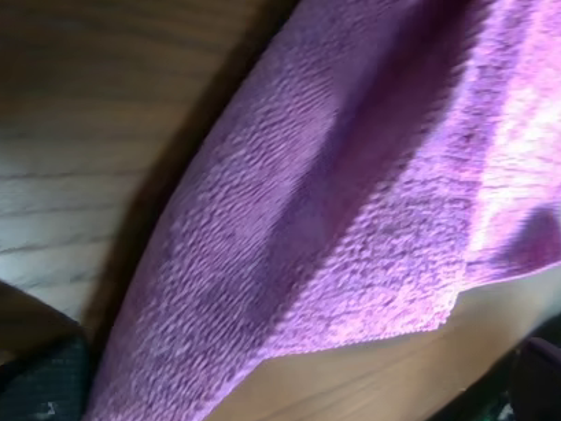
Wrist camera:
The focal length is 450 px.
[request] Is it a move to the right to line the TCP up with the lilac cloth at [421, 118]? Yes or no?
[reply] yes
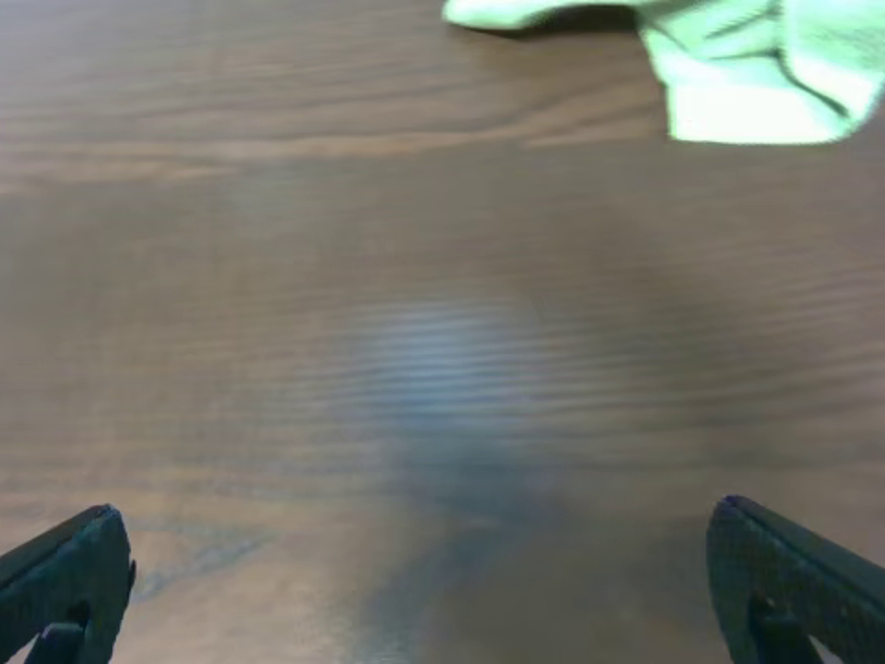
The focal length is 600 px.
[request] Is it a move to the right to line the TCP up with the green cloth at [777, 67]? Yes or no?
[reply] yes
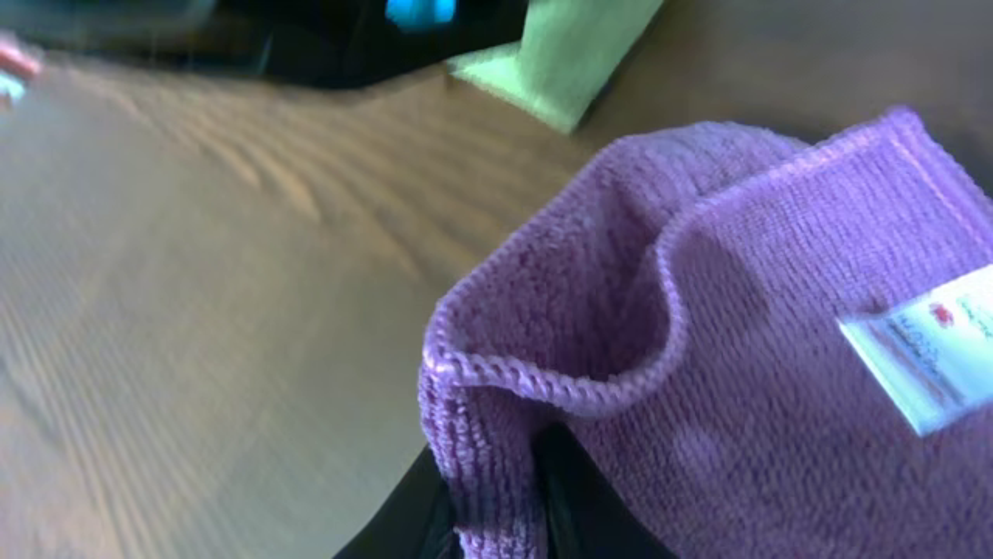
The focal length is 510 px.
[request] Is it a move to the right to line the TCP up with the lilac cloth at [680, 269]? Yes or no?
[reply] yes
